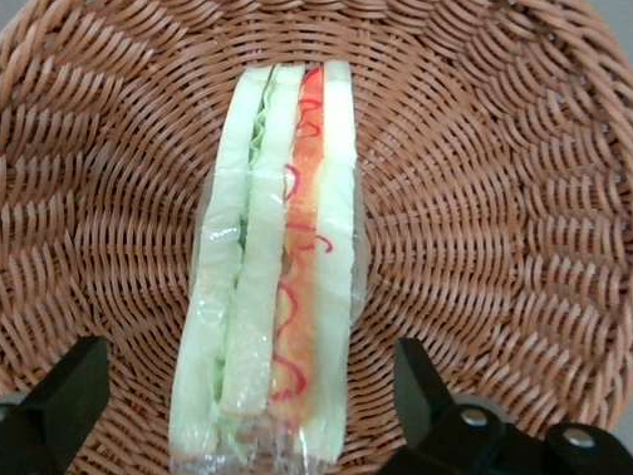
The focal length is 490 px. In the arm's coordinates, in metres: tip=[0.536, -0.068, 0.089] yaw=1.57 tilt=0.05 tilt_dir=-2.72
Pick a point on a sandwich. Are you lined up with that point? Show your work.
Sandwich: at (269, 285)
Where the gripper would land: (254, 346)
Offset right in the picture ≈ 0.006 m
Offset up in the picture ≈ 0.026 m
Picture right, in the arm's axes = (cos(yaw), sin(yaw)) = (cos(1.57), sin(1.57)) = (0.001, 1.000)
Picture up, in the arm's axes = (-sin(yaw), cos(yaw)) = (-1.000, 0.001)
Move = offset right × picture right + offset up × picture up = 0.006 × (0.001, 1.000) + 0.026 × (-1.000, 0.001) = (-0.026, 0.006) m
Target = tip + move = (0.536, -0.068) + (-0.026, 0.006) = (0.510, -0.062) m
Distance to move = √((-0.026)² + 0.006²) = 0.027 m
Lined up (within 0.02 m)? 0.027 ≥ 0.02, so no
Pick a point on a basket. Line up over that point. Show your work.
Basket: at (514, 171)
Where the gripper would land: (254, 346)
Offset right in the picture ≈ 0.117 m
Offset up in the picture ≈ 0.051 m
Picture right, in the arm's axes = (cos(yaw), sin(yaw)) = (cos(1.57), sin(1.57)) = (0.001, 1.000)
Picture up, in the arm's axes = (-sin(yaw), cos(yaw)) = (-1.000, 0.001)
Move = offset right × picture right + offset up × picture up = 0.117 × (0.001, 1.000) + 0.051 × (-1.000, 0.001) = (-0.051, 0.117) m
Target = tip + move = (0.536, -0.068) + (-0.051, 0.117) = (0.485, 0.049) m
Distance to move = √((-0.051)² + 0.117²) = 0.128 m
Lined up before the move (within 0.02 m)? 0.128 ≥ 0.02, so no
